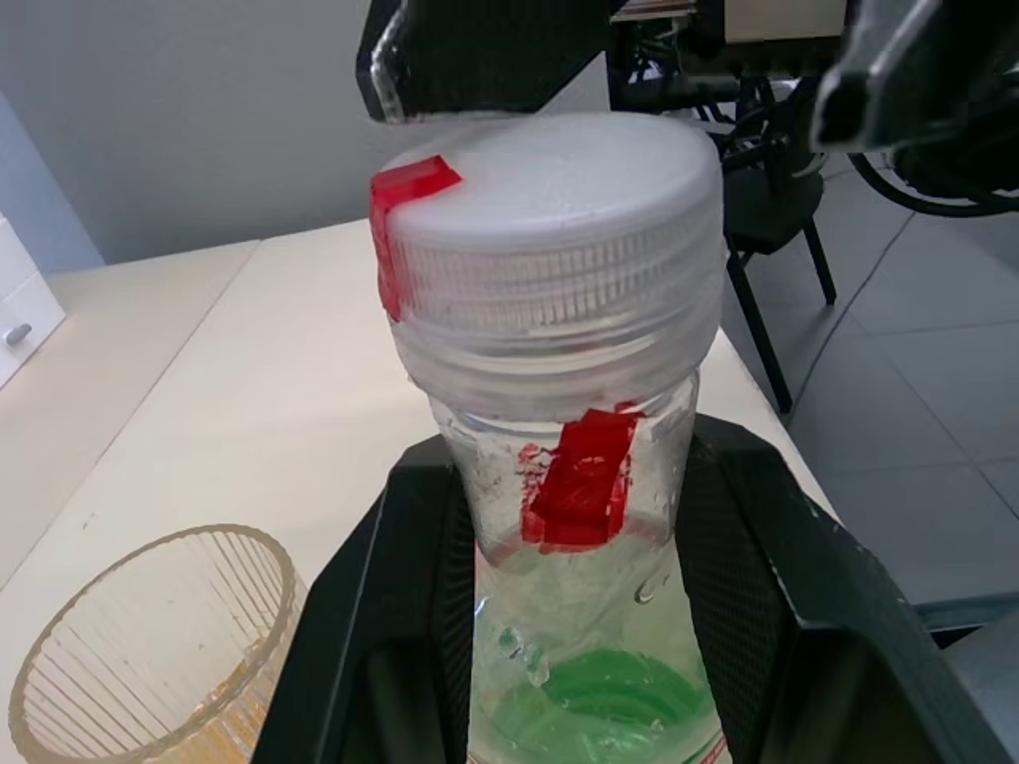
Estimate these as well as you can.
Tell me how wide the white cap is. (in millimetres) No need to be exact.
=> Approximately 32 millimetres.
Give the depth of the white cap relative to the camera. (in millimetres) No need to be exact.
=> Approximately 55 millimetres.
